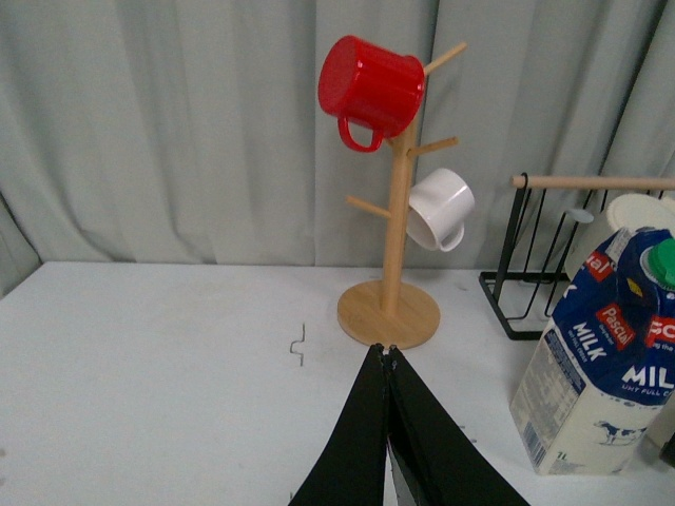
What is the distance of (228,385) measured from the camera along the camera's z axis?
0.430m

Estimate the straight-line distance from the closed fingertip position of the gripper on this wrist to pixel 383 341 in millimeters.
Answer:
379

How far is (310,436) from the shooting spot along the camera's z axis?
37.9 centimetres

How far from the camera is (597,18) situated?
434mm

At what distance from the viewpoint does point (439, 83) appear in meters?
0.452

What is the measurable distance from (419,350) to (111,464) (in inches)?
12.53

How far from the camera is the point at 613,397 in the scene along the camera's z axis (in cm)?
28.1

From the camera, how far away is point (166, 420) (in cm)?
39.2

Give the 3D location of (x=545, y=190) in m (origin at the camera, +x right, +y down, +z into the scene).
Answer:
(0.254, -0.085, 0.511)

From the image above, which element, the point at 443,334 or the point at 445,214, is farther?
the point at 443,334

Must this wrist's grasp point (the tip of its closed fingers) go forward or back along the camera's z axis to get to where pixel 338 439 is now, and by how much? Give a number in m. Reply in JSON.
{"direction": "back", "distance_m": 0.033}

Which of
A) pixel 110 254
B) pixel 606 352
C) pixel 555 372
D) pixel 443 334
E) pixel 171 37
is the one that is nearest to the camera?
pixel 606 352

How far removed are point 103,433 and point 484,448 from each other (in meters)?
0.342

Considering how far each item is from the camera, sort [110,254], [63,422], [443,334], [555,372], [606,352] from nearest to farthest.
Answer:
1. [606,352]
2. [555,372]
3. [63,422]
4. [443,334]
5. [110,254]

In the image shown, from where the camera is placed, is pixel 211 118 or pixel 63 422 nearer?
pixel 63 422

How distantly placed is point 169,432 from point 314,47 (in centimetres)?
40.9

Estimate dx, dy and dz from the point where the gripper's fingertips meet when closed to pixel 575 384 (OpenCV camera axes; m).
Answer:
(0.166, 0.070, 0.205)

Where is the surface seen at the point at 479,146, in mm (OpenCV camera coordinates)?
(168, -134, 496)

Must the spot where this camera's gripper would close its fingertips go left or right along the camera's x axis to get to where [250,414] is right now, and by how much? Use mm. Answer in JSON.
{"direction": "left", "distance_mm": 91}

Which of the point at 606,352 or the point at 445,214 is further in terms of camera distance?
the point at 445,214

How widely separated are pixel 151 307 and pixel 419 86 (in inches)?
16.26

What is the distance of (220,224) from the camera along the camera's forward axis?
565mm

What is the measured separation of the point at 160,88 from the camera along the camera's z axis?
0.465 m

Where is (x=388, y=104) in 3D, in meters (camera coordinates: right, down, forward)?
(0.043, -0.131, 0.355)

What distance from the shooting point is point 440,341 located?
493 mm

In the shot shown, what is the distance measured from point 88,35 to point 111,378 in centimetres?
35.2

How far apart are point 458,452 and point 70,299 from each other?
0.608 metres
